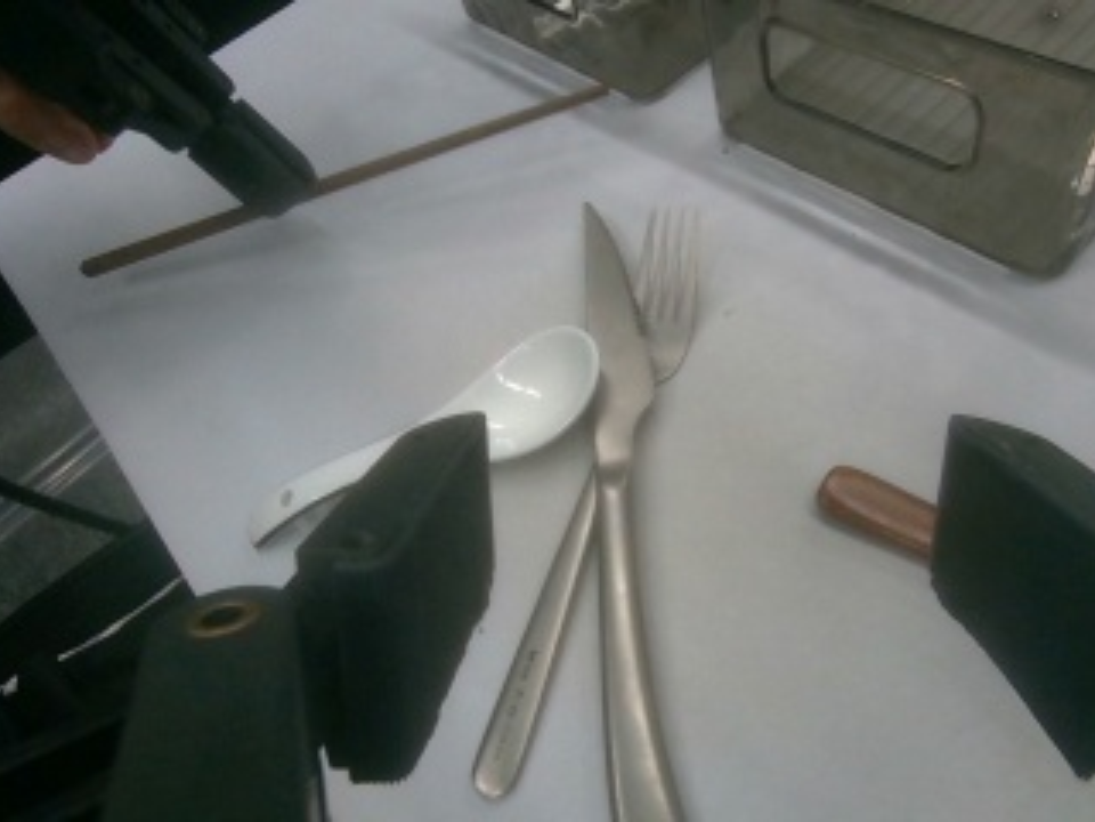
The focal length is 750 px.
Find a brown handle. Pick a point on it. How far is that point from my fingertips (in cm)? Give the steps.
Where the fingertips would meet: at (705, 455), depth ≈ 11.2 cm
Brown handle: at (877, 508), depth ≈ 20.8 cm
Ahead = object depth - fingertip depth = 20.8 - 11.2 = 9.6 cm
Right of the fingertips ≈ 5.6 cm
Down from the fingertips ≈ 2.0 cm
Distance = √(ahead² + right² + down²) = √(9.6² + 5.6² + 2.0²) = 11.3 cm
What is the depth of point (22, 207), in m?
0.395
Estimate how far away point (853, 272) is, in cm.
26.4
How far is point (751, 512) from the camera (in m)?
0.223
